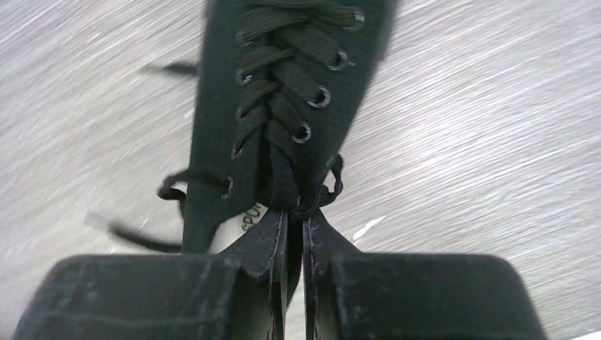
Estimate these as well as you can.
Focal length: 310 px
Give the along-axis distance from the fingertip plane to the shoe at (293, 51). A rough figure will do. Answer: 4 cm
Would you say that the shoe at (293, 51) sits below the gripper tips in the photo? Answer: no
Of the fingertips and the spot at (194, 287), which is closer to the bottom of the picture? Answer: the spot at (194, 287)
